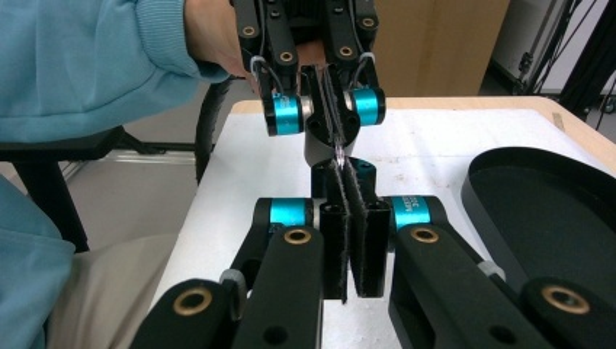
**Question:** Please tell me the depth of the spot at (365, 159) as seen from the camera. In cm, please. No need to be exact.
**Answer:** about 42 cm

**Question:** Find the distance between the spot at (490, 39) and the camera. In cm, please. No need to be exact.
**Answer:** about 178 cm

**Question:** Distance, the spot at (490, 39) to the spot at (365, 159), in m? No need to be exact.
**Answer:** about 1.82 m

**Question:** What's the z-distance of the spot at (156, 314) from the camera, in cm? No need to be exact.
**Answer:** about 5 cm

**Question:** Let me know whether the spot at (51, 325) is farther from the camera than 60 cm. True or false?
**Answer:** false

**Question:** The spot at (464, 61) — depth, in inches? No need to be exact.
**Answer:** about 73 in

